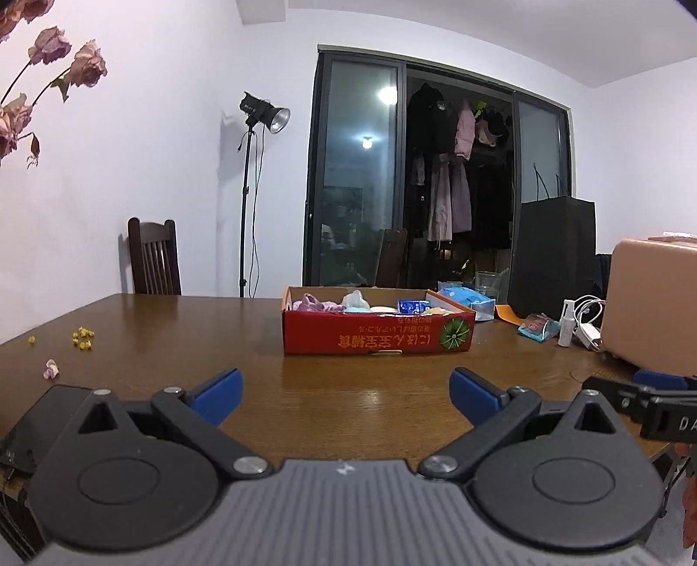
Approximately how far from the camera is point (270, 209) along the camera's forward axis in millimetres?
2024

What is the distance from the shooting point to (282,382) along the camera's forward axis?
0.401m

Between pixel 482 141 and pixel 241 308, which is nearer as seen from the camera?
pixel 241 308

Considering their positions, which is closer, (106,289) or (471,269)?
(106,289)

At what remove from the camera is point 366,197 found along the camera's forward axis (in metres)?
2.251

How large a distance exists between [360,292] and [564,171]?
2779mm

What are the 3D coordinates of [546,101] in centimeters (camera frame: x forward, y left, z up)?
(216.3, -179.5, 172.2)

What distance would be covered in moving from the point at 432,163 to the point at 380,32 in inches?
65.17

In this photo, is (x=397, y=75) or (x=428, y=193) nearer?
(x=397, y=75)

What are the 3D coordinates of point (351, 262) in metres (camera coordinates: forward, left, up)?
(2.351, -0.024, 0.211)

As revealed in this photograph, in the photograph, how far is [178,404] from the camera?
83mm

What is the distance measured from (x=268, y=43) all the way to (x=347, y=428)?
251.9cm

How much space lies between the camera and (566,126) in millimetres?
2248

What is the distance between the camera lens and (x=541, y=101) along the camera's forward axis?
7.162ft

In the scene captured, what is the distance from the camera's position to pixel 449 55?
198.9 centimetres

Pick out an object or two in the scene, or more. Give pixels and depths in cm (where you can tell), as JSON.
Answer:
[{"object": "shallow red cardboard box", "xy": [377, 338], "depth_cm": 50.9}, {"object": "whitish scrunched plastic bag", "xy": [355, 300], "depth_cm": 67.3}, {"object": "small blue packet", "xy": [412, 305], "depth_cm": 68.1}, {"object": "crumpled pink cloth", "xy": [312, 304]}]

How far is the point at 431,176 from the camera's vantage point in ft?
10.968

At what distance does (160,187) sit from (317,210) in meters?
1.204
